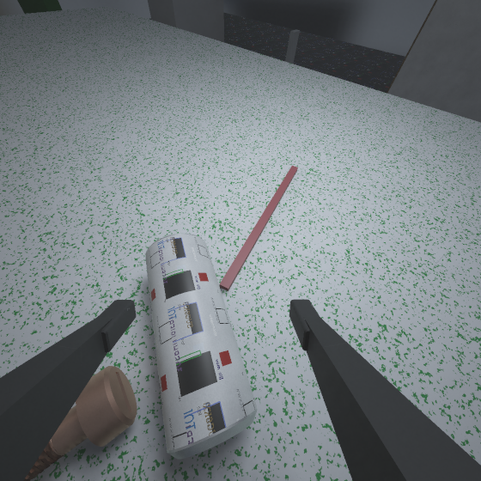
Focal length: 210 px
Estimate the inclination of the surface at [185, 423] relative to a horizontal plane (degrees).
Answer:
26
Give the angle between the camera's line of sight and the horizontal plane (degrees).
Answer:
55
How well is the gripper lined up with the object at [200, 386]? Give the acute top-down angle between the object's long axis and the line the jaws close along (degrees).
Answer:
71
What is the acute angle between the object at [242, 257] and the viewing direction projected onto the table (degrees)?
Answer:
23
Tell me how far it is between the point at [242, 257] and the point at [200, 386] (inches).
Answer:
4.7
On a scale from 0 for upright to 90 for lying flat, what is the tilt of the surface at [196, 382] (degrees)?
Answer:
85
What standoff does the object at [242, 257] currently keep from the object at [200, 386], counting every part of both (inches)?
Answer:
0.3
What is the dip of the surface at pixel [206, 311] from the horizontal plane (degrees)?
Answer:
27
